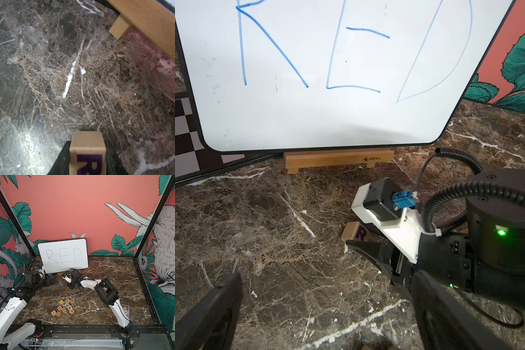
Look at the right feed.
Query: Left or right: where is the wooden stand near 337,157 relative to the jaws? Answer in JSON.
Result: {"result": "right"}
Query: How much does the wrist need to advance for the fingertips to be even with the wooden stand near 337,157? Use millimetres. Answer in JSON.
Result: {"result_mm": 226}
